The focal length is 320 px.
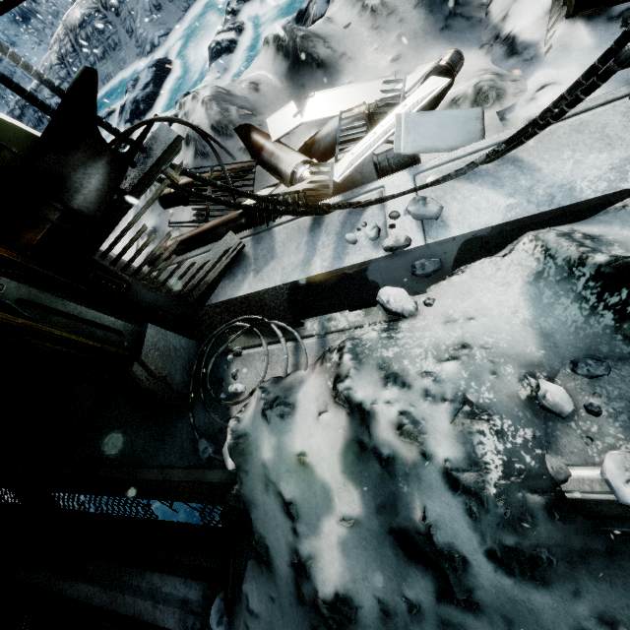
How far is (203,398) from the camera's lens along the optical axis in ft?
6.76

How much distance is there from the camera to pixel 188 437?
203 cm

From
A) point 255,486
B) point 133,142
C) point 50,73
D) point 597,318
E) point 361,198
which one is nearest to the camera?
point 597,318

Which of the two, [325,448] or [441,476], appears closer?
[441,476]

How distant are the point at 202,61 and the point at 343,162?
9205 millimetres

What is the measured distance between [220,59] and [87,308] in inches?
301

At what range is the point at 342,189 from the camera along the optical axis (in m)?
2.26

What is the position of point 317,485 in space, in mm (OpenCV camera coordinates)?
(11, 785, 1447)

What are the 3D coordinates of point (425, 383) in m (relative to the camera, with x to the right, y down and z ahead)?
(0.45, 0.28, 1.27)

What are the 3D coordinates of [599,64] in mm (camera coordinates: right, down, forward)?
(1175, -1033, 1299)

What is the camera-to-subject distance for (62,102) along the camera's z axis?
5.01 ft

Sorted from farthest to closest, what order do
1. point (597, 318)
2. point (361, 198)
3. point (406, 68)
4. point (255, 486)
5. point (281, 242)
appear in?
point (406, 68), point (281, 242), point (361, 198), point (255, 486), point (597, 318)

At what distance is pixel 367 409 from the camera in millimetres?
1292

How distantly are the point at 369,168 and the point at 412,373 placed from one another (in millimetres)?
1504

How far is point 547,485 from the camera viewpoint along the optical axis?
3.68 feet

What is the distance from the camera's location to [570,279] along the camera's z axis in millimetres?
1239

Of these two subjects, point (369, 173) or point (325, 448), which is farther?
point (369, 173)

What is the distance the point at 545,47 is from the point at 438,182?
1443mm

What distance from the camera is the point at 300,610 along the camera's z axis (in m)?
1.48

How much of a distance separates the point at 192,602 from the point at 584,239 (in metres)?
3.00

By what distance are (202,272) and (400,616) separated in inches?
90.4

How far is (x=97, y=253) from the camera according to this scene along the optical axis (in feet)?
6.23

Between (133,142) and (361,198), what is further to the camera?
(361,198)
